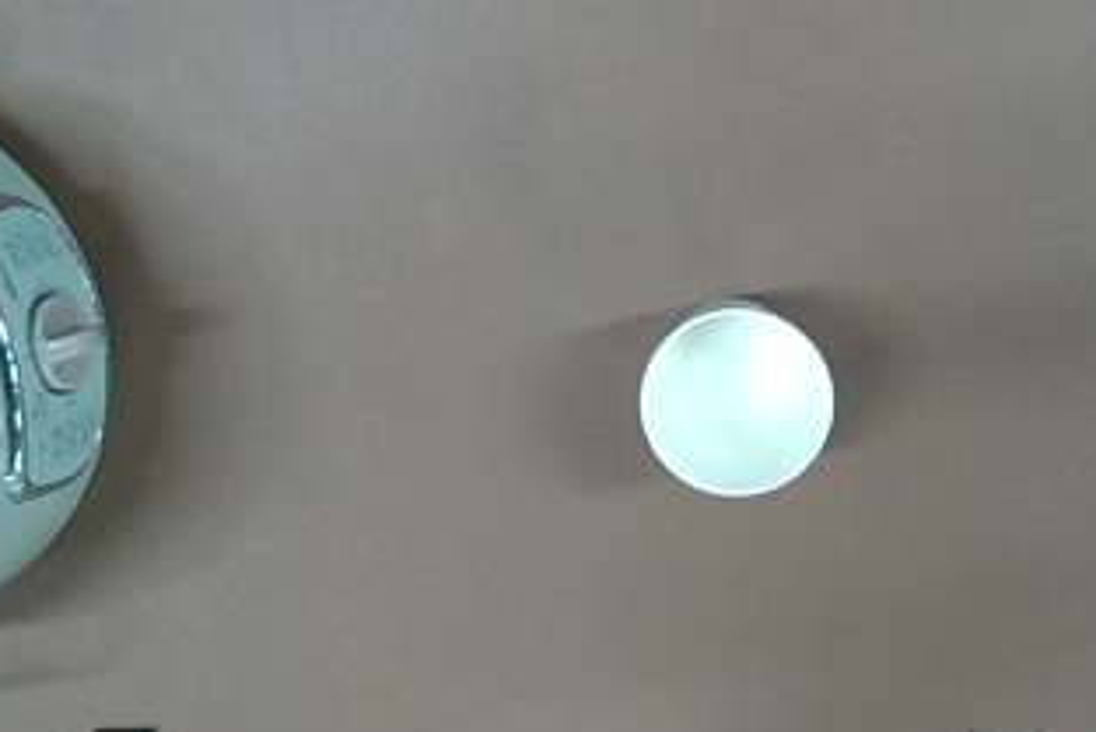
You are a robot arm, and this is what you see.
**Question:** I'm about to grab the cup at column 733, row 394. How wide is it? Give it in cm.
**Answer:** 7.8 cm

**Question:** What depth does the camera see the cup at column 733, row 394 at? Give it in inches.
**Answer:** 22.6 in

